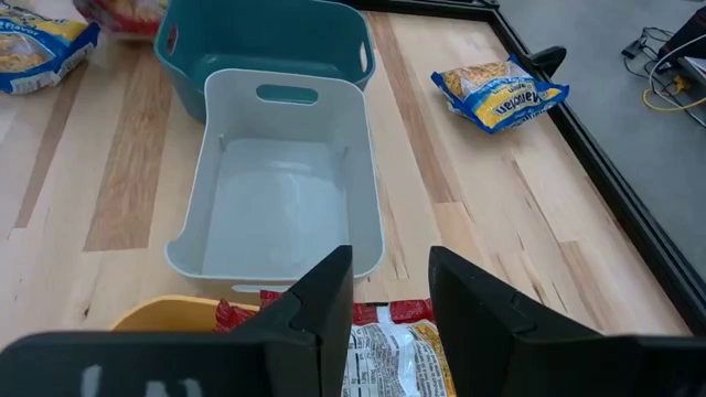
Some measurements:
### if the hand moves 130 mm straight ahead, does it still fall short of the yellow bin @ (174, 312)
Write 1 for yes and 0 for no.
0

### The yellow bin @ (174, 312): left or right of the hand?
Left, that's it.

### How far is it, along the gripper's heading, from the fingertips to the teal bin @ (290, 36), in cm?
Roughly 36.2 cm ahead of the tips.

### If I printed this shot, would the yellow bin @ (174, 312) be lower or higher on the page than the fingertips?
In the shot, the yellow bin @ (174, 312) appears lower than the fingertips.

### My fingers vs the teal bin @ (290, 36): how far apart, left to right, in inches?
About 3.6 in to the left.

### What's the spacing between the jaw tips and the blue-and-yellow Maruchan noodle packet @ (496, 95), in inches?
approx 15.0 in

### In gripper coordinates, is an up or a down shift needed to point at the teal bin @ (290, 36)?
For pointing at the teal bin @ (290, 36), the required vertical shift in the gripper frame is up.

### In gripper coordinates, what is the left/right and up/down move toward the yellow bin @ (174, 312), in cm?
Go 11.6 cm to the left and 7.6 cm down.

